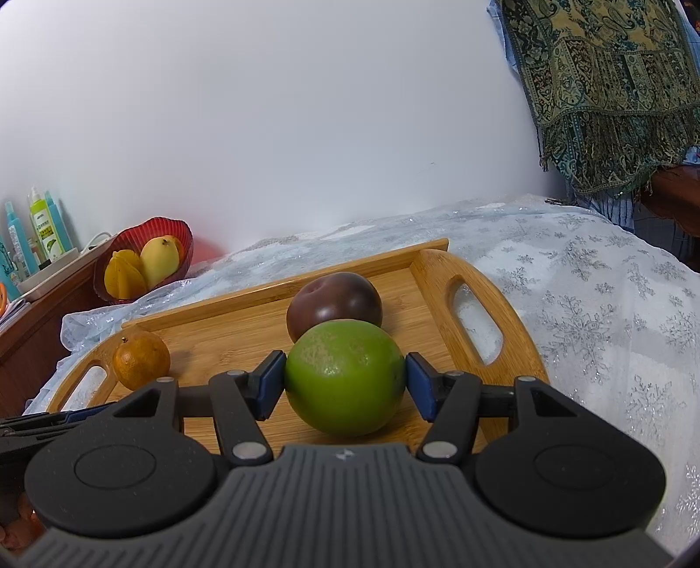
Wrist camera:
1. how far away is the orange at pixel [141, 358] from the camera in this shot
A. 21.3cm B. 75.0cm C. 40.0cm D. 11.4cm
A.
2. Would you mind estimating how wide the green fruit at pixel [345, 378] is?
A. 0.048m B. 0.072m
A.
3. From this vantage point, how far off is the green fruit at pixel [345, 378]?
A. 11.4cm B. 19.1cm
A.
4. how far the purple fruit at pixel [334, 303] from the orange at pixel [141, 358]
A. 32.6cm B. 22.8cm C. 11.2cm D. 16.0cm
D.
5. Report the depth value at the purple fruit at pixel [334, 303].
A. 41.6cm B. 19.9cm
B.
